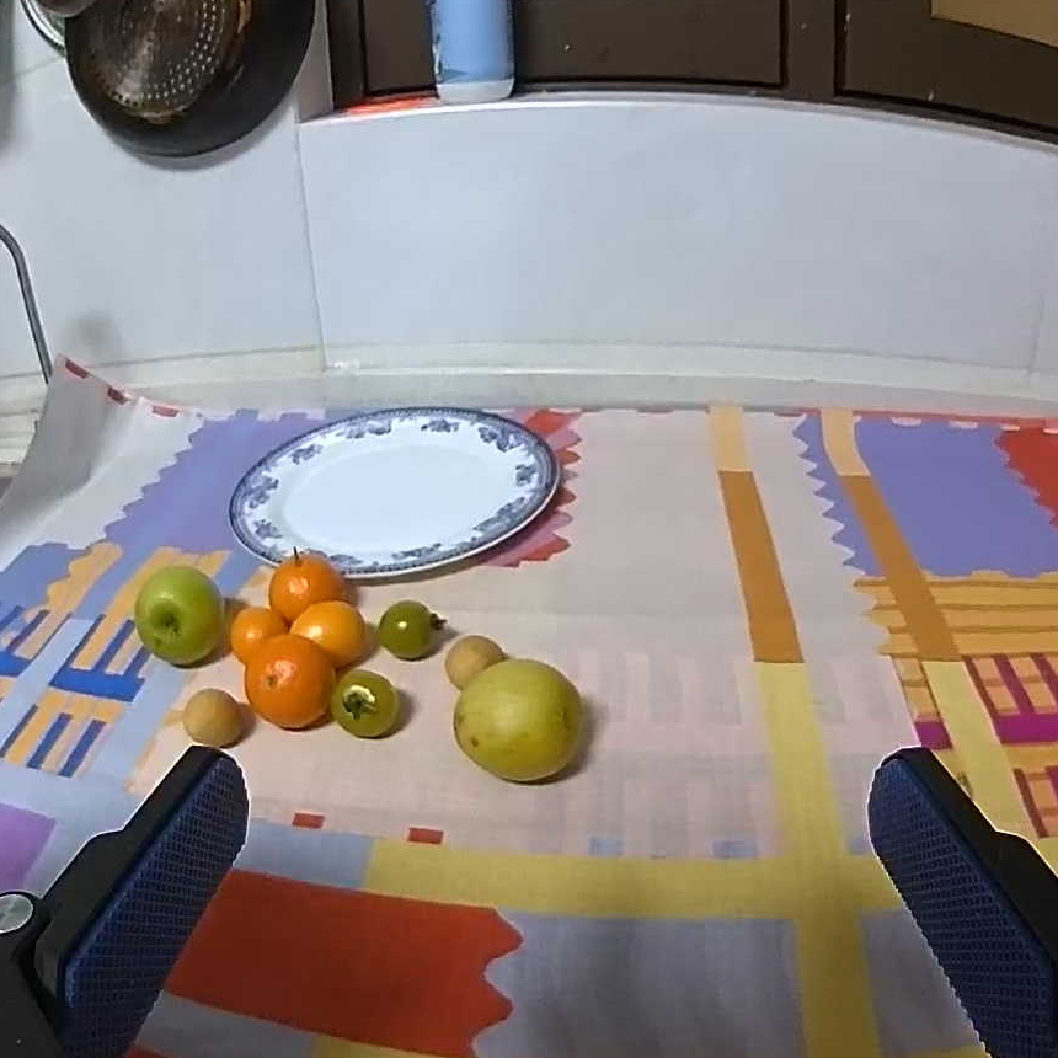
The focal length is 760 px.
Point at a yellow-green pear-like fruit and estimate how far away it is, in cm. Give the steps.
Position in the image: (521, 720)
Opposite edges: (456, 699), (583, 741)
Size in the image = √((583 - 456)² + (741 - 699)²) = 134 px
Real size ≈ 5.2 cm
Distance = focal length × real size / size in the image = 760 × 5.2 / 134 = 29.5 cm
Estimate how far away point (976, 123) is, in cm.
48.8
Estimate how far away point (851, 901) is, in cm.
23.8
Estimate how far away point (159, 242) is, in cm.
54.4
